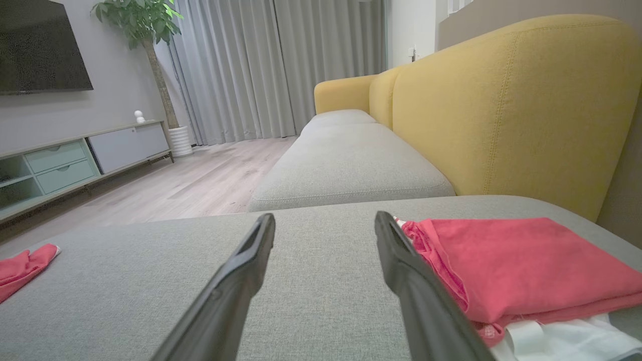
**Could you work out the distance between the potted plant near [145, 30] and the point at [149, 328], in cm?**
I'd say 362.4 cm.

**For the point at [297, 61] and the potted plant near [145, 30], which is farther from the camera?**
The more distant is the point at [297, 61].

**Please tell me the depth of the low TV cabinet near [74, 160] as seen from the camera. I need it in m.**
I'd say 1.795 m.

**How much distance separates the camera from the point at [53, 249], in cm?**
About 40.9 cm from the camera.

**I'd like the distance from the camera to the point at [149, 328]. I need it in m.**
About 0.240 m from the camera.

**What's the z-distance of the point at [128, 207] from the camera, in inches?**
66.7 in from the camera.

